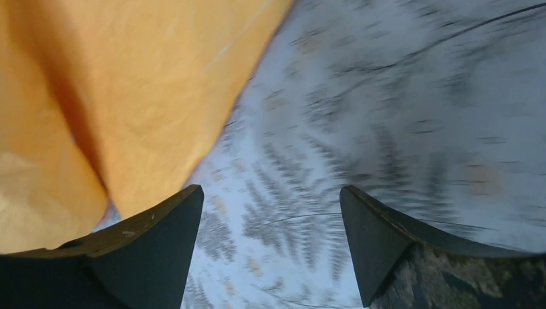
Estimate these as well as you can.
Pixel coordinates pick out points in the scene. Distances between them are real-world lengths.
<question>Find the distance between the spot at pixel 403,55 and the spot at pixel 361,245. Roughly is fine. Reply in plain English.</question>
<answer>My estimate is 8 centimetres.</answer>
<question>The spot at pixel 361,245 and the spot at pixel 101,75: which is further from the camera? Reply in plain English.</question>
<answer>The spot at pixel 101,75.</answer>
<question>What's the camera depth reading for the spot at pixel 33,244? Roughly is fine. Reply in plain English.</question>
<answer>35 centimetres, roughly.</answer>
<question>Compared with the spot at pixel 403,170, is the spot at pixel 24,116 farther from the camera?</question>
<answer>yep</answer>
<question>Distance of the spot at pixel 492,213 from the lens? Roughly is fine. Reply in plain English.</question>
<answer>I'd say 11 centimetres.</answer>
<question>Estimate the distance between the camera and the spot at pixel 403,55. Roughly is fine. Reply in plain English.</question>
<answer>Roughly 12 centimetres.</answer>
